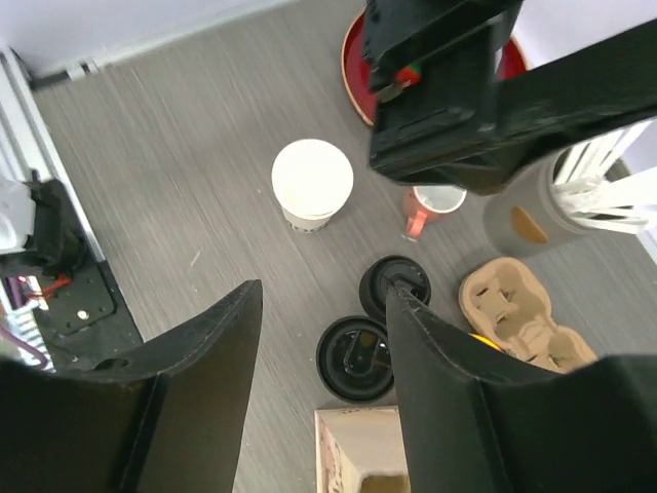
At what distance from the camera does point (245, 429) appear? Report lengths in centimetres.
48.8
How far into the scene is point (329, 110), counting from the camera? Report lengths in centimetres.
60.4
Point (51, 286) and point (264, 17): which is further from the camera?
point (264, 17)
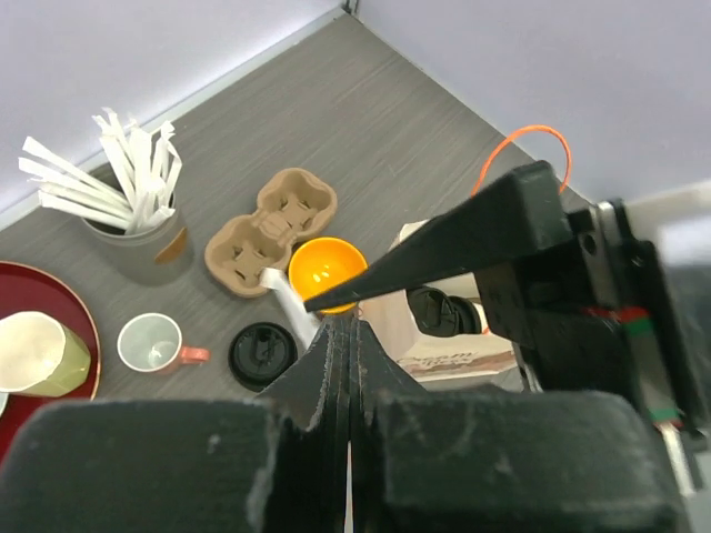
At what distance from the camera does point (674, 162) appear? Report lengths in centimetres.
71.3
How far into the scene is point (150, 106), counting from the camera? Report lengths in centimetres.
71.8
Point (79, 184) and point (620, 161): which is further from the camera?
point (620, 161)
